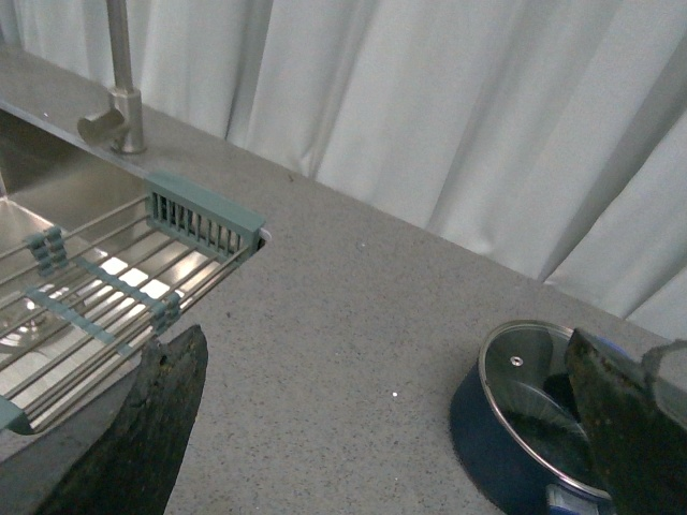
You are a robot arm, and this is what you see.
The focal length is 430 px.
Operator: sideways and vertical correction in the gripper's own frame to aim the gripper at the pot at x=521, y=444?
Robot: right 4.8 inches, then down 8.1 inches
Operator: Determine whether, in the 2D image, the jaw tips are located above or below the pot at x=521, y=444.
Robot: above
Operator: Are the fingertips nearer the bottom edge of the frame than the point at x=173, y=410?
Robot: no
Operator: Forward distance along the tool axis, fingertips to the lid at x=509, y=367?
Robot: 10.0 inches
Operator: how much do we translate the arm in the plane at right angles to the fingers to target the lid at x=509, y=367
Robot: right 6.5 inches, then down 9.9 inches
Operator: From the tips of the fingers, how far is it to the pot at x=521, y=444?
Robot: 10.6 inches
